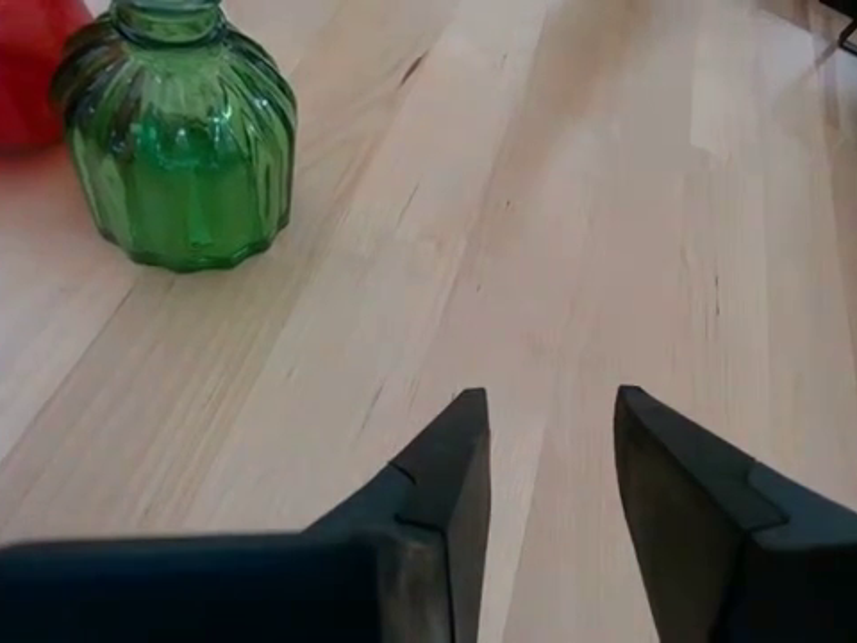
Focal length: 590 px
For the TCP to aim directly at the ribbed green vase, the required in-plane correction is 9 cm to the left and 4 cm up.
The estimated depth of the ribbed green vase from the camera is 16 cm.
